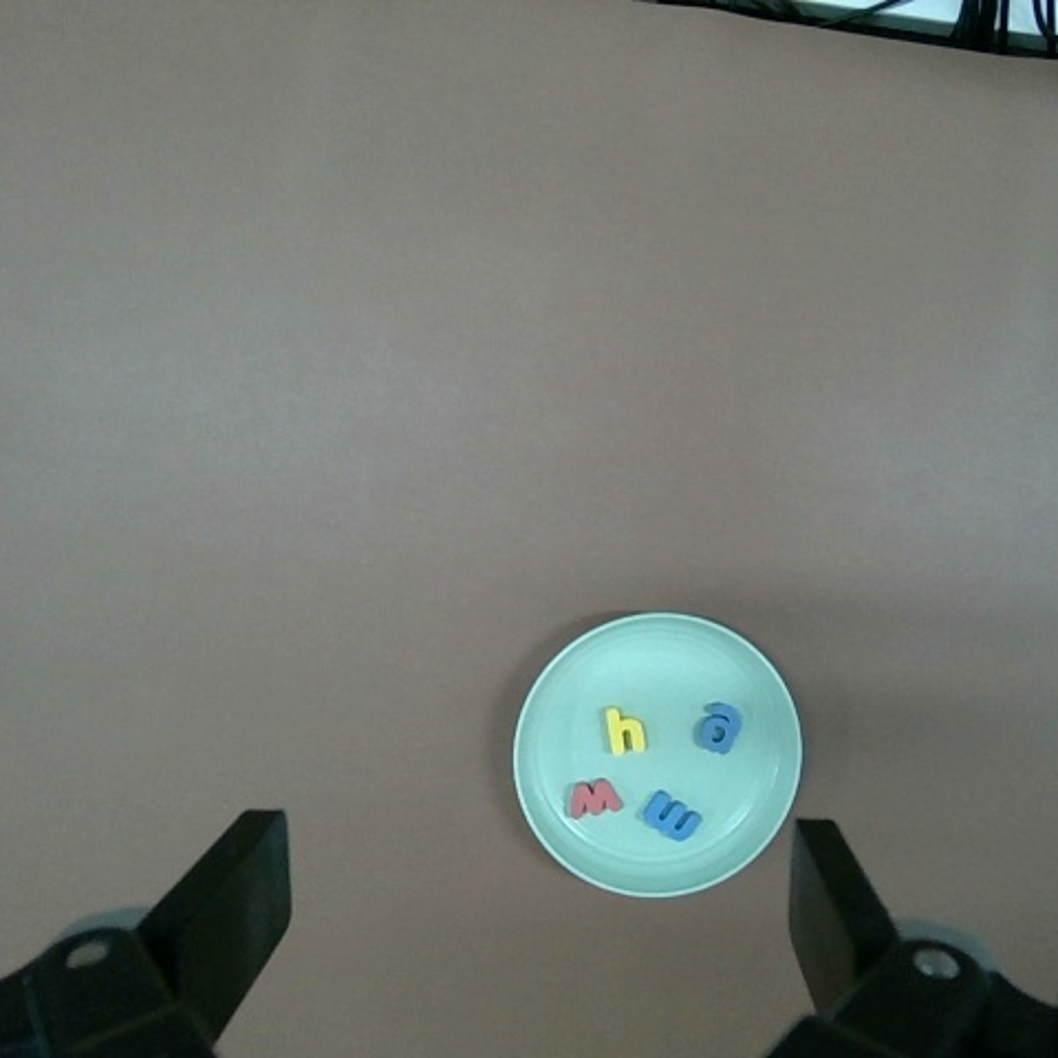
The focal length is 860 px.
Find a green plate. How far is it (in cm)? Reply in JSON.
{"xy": [664, 671], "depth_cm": 60.6}
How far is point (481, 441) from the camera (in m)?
0.59
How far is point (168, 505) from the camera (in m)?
0.58
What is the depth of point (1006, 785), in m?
0.64
